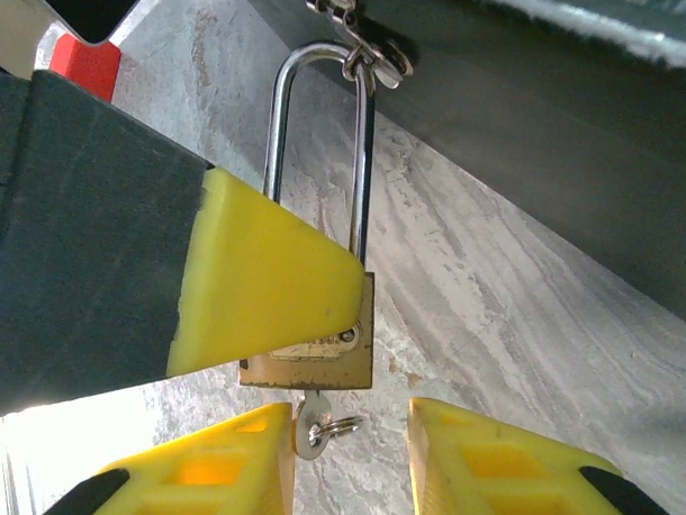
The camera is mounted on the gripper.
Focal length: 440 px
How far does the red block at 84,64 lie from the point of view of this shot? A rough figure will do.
29 centimeters

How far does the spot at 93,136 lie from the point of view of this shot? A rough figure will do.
7 centimeters

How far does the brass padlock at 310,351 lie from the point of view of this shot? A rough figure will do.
10 centimeters

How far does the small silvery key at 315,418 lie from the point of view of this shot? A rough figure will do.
10 centimeters

